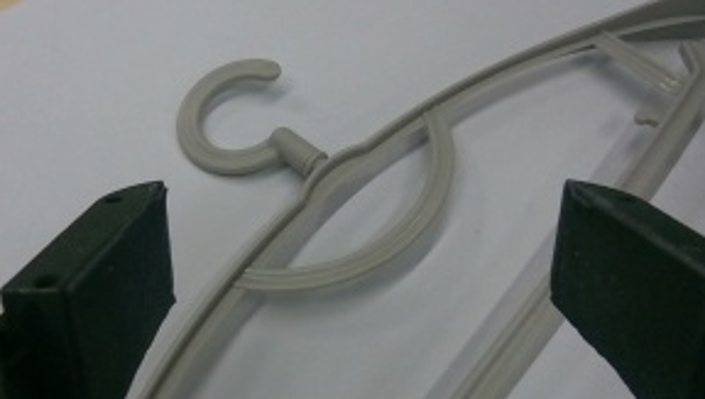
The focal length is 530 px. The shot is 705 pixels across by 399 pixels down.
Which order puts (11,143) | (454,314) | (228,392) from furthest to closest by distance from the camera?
(11,143)
(454,314)
(228,392)

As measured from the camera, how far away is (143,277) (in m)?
0.085

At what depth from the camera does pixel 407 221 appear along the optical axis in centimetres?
22.5

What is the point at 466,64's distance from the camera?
285mm

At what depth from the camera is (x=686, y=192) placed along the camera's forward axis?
0.242 meters

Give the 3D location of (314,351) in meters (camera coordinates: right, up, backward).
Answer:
(-0.014, -0.055, -0.195)

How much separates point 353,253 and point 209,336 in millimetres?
64

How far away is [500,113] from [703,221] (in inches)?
3.83

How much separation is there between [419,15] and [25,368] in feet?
0.940

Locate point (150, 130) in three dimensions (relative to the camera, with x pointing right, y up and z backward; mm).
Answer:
(-99, 34, -253)

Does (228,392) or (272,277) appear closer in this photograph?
(228,392)

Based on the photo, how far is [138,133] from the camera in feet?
0.825

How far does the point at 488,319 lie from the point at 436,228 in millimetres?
42

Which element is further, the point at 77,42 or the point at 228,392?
the point at 77,42

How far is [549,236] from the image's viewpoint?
0.745 ft

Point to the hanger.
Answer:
[439,111]

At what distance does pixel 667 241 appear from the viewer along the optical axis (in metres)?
0.078

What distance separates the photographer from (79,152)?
9.57 inches
